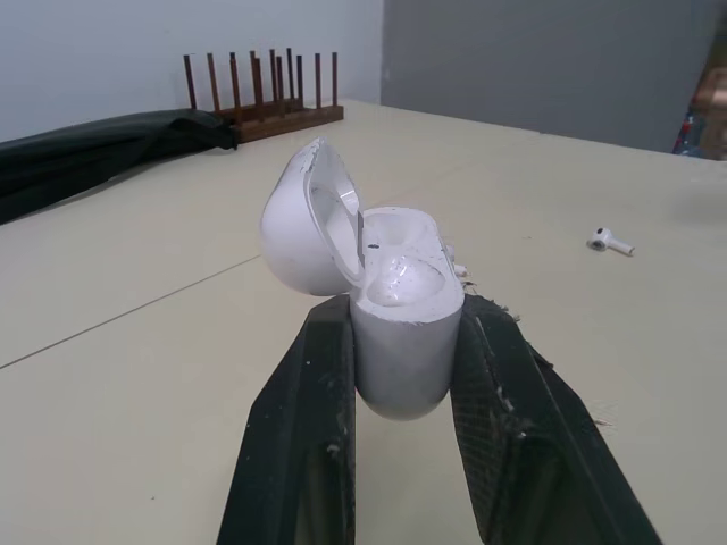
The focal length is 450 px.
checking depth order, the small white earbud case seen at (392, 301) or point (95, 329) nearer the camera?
small white earbud case seen at (392, 301)
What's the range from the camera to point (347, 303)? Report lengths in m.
0.084
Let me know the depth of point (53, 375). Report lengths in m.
0.206
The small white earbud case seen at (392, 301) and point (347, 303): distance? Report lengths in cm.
0.9
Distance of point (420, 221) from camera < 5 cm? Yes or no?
No.
